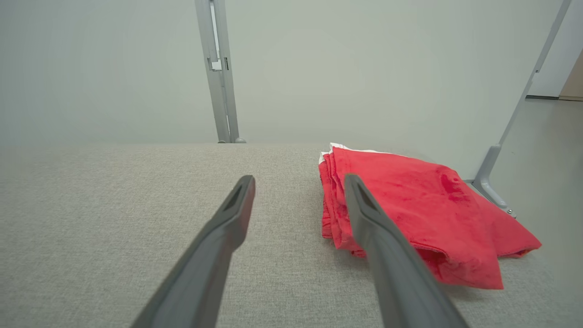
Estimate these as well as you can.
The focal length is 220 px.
1. Checking: how far is the point at x=88, y=121 from my camera right now (cm)?
74.9 centimeters
2. Is distance camera to the point at x=169, y=35 smaller than 31 centimeters?
No
3. From the point at x=44, y=266, how far is the point at x=488, y=141 (cm)?
111.5 centimeters
4. Where along the depth axis is the point at x=488, y=141, counting from the camera (cm)?
78.1 centimeters
5. Could you tell me how far apart the point at x=88, y=121 and the point at x=169, y=35 really are (cm)?
43.4 centimeters
6. Distance from camera to the point at x=483, y=129: does it exceed 60 centimeters?
Yes
7. Estimate depth: the point at x=213, y=181. [cm]
33.0 centimeters
